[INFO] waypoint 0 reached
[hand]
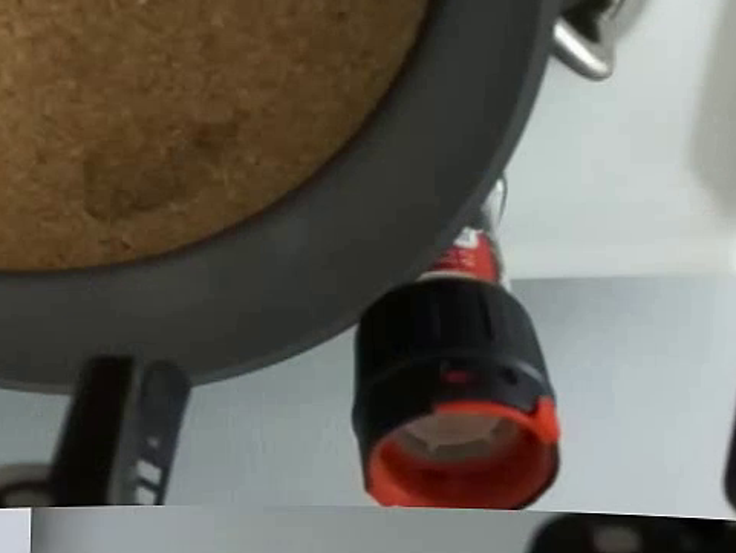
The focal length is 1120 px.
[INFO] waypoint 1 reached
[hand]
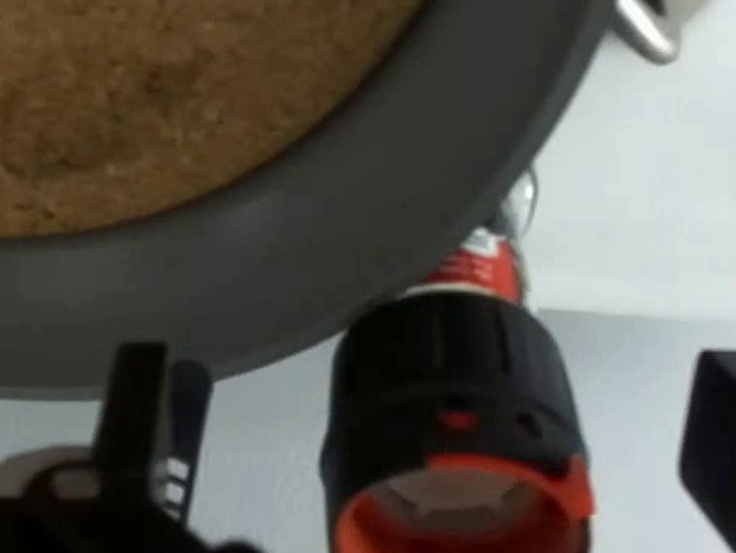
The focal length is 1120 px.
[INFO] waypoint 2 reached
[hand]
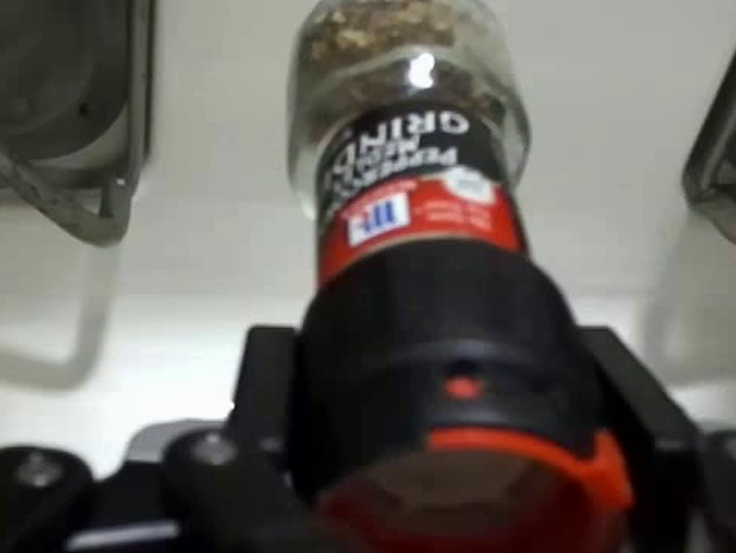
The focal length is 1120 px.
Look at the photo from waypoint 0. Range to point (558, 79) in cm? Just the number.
30.7
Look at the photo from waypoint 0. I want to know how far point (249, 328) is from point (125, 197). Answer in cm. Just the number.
4.4
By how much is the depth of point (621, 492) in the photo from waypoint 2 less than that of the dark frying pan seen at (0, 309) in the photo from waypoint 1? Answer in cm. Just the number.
7.7
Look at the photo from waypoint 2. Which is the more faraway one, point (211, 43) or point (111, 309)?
point (111, 309)
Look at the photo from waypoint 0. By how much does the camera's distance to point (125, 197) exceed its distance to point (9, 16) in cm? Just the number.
3.8
